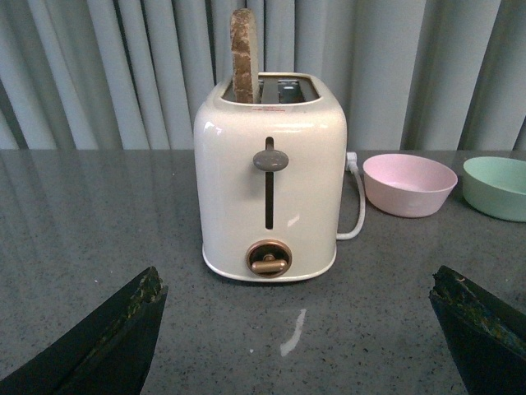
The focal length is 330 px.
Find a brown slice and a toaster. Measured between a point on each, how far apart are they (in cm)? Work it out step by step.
Brown slice: pixel (243, 37), depth ≈ 27.8 cm
Toaster: pixel (271, 155), depth ≈ 21.5 cm
Difference across the image ≈ 11.2 cm
Depth difference = 27.8 − 21.5 = 6.3 cm
Distance = √(difference across the image² + depth difference²) = √(11.2² + 6.3²) = 12.9 cm
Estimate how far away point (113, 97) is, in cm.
57.4
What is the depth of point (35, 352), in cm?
24.6
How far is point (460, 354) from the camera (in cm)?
8.6
